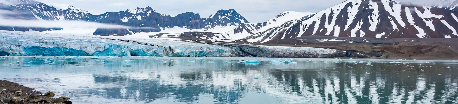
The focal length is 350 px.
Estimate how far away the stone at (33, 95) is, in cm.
871.1
